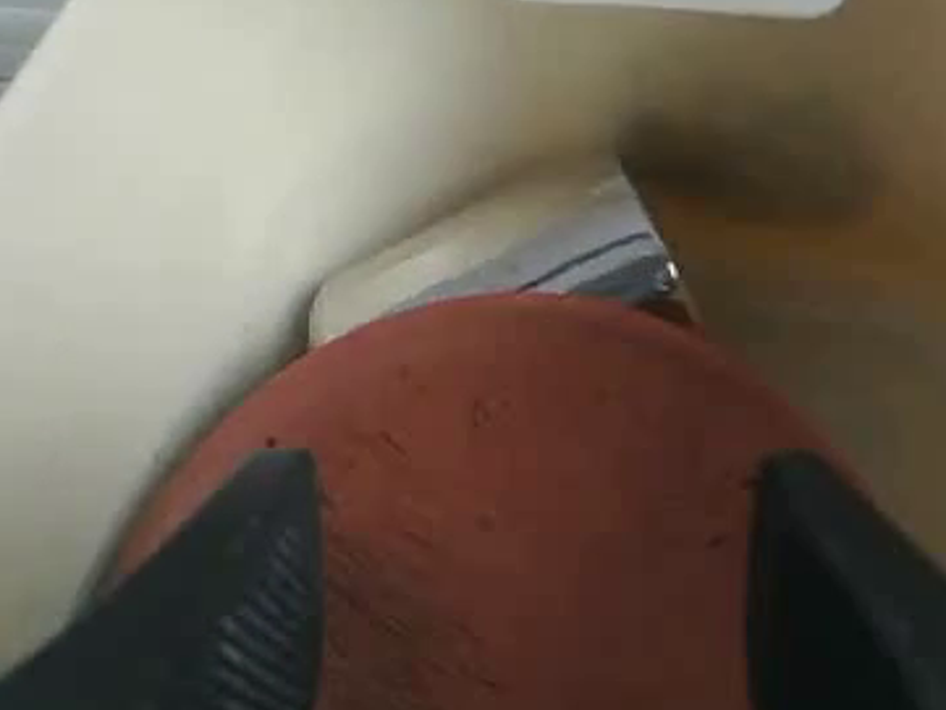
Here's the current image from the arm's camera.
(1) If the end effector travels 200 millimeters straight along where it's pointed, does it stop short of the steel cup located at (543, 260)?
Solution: no
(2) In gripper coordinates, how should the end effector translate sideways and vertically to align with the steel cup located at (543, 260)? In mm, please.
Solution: 4 millimeters to the right, 31 millimeters down
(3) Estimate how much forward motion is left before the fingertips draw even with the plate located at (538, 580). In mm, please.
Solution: 74 millimeters
